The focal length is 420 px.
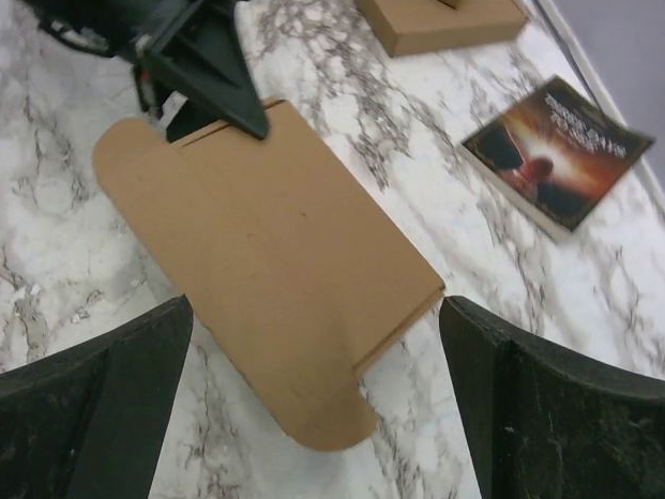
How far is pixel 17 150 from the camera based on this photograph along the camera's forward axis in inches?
13.93

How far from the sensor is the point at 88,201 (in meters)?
0.346

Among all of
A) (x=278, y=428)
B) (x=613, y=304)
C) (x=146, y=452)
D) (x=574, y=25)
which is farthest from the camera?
(x=574, y=25)

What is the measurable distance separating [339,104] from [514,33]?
285mm

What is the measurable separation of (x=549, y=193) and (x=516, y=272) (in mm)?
100

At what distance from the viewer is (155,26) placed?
0.259m

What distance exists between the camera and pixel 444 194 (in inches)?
16.67

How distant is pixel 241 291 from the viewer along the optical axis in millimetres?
237

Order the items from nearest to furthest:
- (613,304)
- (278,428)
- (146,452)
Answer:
(146,452) < (278,428) < (613,304)

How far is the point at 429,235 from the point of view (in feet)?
1.306

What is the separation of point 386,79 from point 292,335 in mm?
355

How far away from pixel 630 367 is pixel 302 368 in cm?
32.5

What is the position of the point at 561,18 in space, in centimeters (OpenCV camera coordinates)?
(33.8, -34.0, 61.5)

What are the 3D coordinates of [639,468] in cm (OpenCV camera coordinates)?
(4.3, 3.1, 5.8)

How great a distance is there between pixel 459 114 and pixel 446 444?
0.349m

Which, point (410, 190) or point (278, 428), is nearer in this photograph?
point (278, 428)

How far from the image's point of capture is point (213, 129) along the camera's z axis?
27.5cm

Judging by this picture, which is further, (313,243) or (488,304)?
(488,304)

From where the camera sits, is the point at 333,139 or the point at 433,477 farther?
the point at 333,139

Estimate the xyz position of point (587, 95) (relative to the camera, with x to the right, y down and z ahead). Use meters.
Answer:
(0.332, -0.200, 0.544)

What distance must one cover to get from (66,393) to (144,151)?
0.205m

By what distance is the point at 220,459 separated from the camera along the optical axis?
0.927 feet

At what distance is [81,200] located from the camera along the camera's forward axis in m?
0.345
